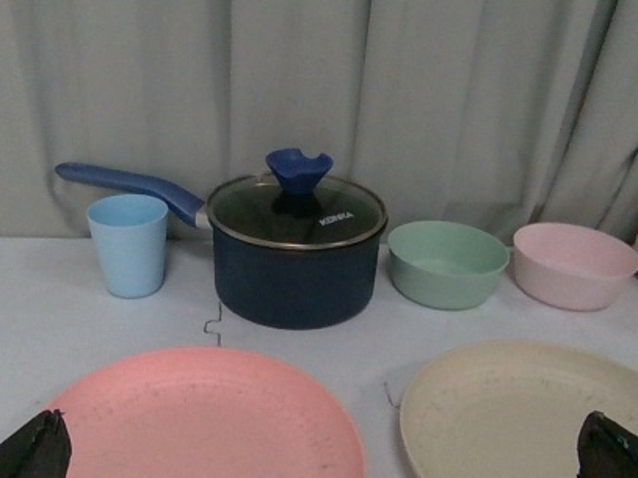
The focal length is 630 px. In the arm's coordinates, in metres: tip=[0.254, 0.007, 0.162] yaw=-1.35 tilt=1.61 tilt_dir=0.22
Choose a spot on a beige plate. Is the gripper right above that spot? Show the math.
Beige plate: at (536, 455)
Where the gripper would land: below the image
Offset right in the image ≈ 0.201 m
Offset up in the image ≈ 0.254 m
Image right, in the arm's axes = (cos(yaw), sin(yaw)) = (cos(-1.35), sin(-1.35)) = (0.219, -0.976)
Image up, in the arm's axes = (-sin(yaw), cos(yaw)) = (0.976, 0.219)
Move = offset right * image right + offset up * image up = 0.201 * (0.219, -0.976) + 0.254 * (0.976, 0.219) = (0.292, -0.141) m
Target = tip + move = (0.254, 0.007) + (0.292, -0.141) = (0.546, -0.134) m
Distance to move = sqrt(0.292^2 + (-0.141)^2) = 0.324 m
Lined up (within 0.02 m)? 0.324 >= 0.02, so no
